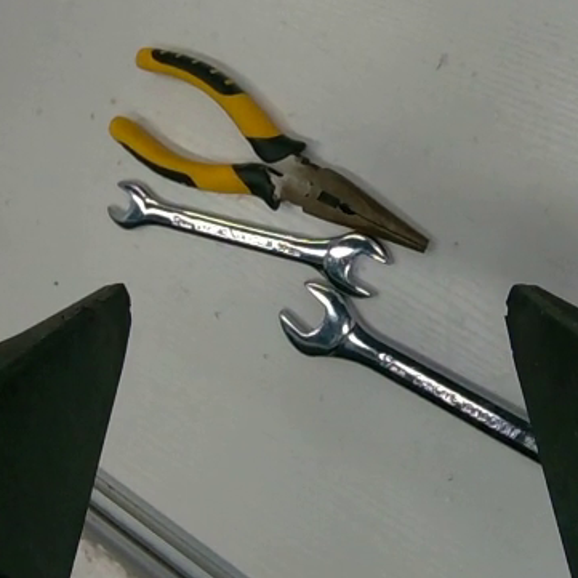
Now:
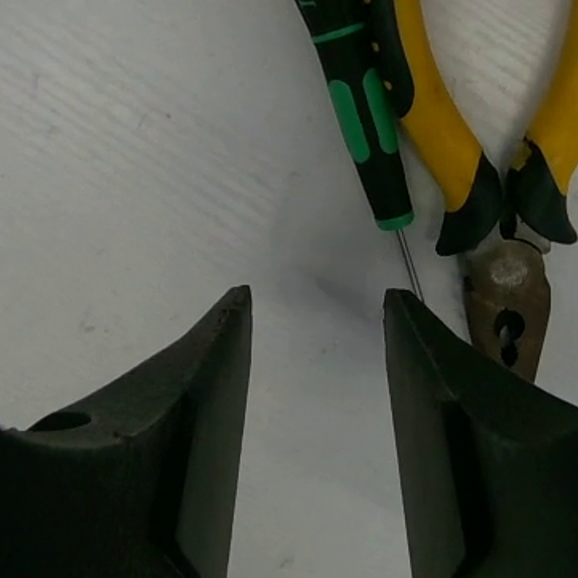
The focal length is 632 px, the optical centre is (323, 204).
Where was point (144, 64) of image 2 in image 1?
out of view
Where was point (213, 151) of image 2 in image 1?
out of view
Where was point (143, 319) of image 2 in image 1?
out of view
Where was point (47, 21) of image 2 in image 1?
out of view
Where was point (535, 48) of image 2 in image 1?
out of view
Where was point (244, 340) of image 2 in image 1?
on the gripper
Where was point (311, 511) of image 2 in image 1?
[454, 1]
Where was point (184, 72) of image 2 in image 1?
out of view
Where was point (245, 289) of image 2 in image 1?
on the gripper
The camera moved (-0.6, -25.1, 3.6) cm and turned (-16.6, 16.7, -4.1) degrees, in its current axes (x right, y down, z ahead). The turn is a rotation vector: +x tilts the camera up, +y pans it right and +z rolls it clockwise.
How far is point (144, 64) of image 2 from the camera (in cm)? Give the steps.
In image 1: out of view, so can't triangulate
Depth ≈ 15.7 cm
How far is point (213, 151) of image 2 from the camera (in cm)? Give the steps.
In image 1: out of view, so can't triangulate
Depth ≈ 16.2 cm
